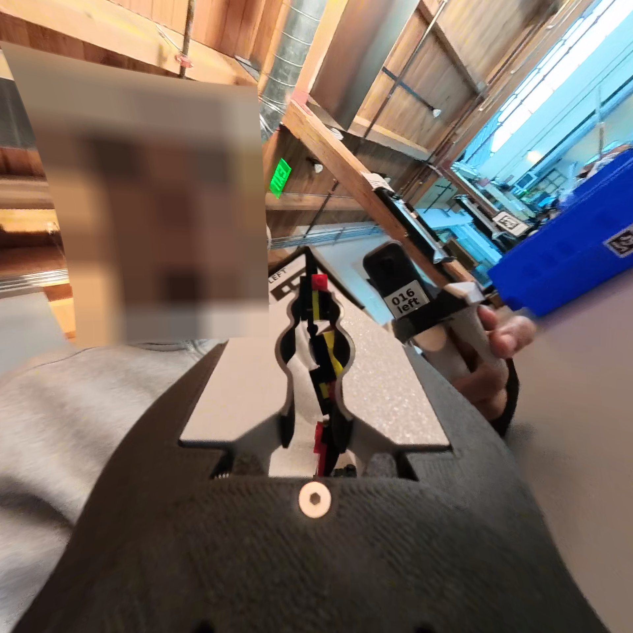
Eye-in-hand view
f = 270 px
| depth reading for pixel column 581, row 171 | 5.8 feet |
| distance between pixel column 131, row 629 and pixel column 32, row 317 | 11.3 feet |
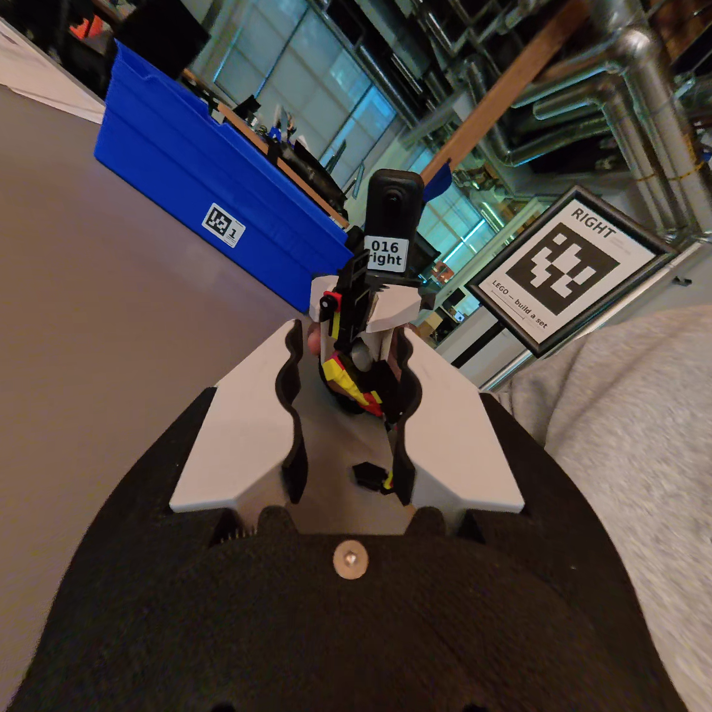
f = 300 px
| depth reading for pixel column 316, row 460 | 0.7 feet |
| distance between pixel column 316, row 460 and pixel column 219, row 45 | 23.3 feet |
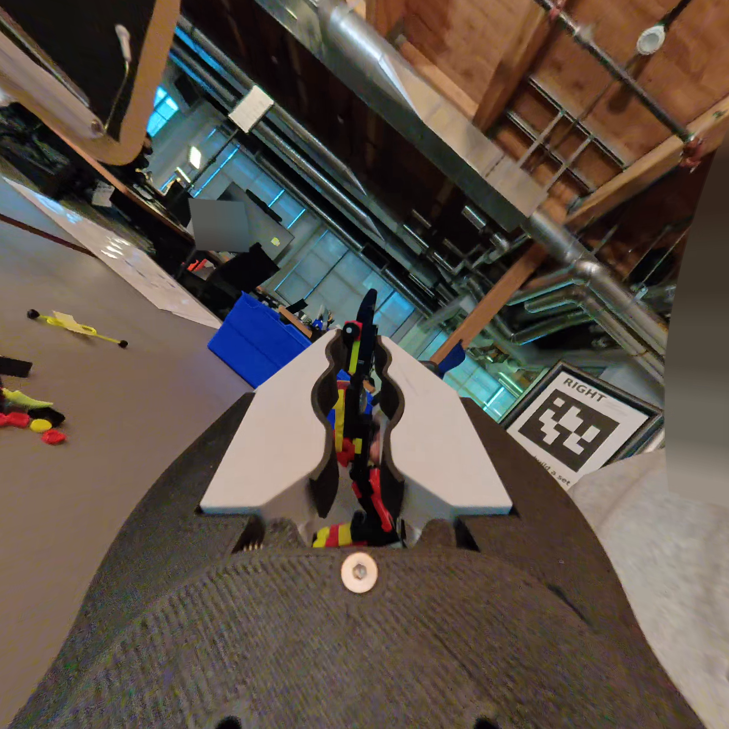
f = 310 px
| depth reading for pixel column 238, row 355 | 1.5 feet |
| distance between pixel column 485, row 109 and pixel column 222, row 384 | 10.5 feet |
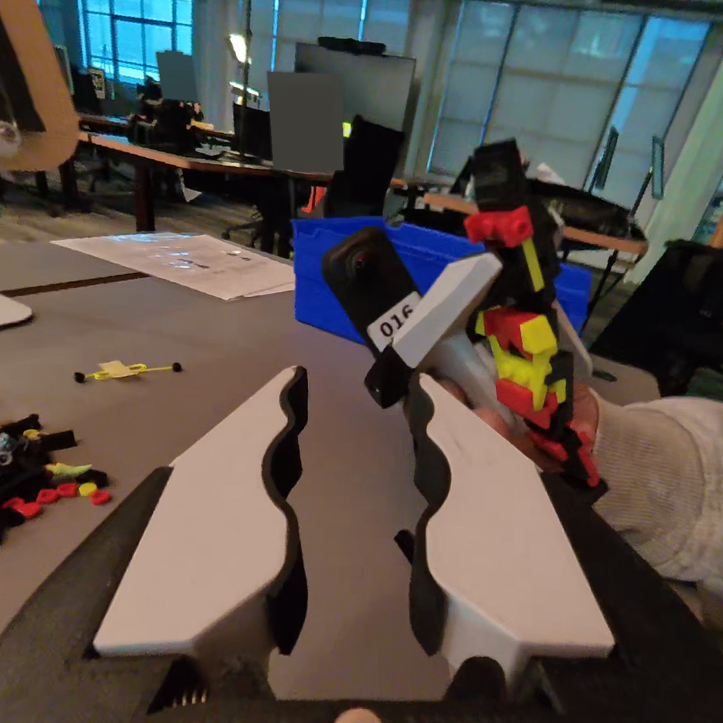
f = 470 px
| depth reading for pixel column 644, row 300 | 7.6 feet |
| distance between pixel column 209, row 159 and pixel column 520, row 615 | 8.9 feet |
